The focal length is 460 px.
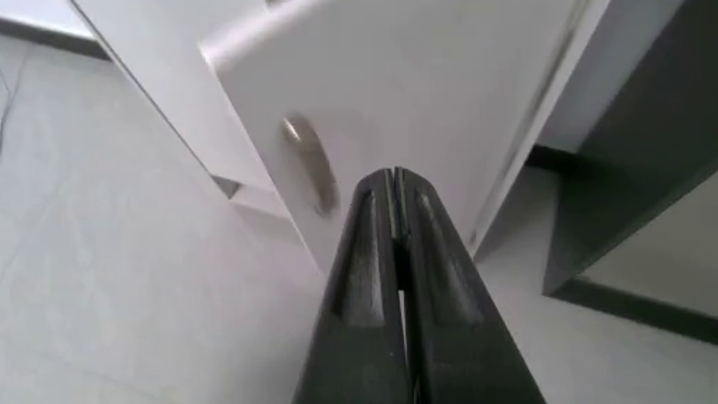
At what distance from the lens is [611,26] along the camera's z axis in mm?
718

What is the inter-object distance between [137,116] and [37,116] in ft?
0.96

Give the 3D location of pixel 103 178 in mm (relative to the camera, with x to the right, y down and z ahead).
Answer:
(-621, -58, 1109)

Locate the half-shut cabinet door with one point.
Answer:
[448, 57]

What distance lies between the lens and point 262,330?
0.99 meters

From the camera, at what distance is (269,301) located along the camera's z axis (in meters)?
1.01

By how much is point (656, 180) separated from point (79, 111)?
1284 millimetres

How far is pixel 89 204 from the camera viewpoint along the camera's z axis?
1088 millimetres

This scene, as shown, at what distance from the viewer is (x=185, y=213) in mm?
1073

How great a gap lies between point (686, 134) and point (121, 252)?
1.09m

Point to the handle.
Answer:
(311,169)

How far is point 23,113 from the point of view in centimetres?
122.1

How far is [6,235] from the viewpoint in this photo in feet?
3.63

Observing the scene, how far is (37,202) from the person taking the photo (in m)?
1.11

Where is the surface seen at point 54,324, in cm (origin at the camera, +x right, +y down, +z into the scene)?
(-69.0, 27.8, 102.4)

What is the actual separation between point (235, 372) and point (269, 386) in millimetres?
79
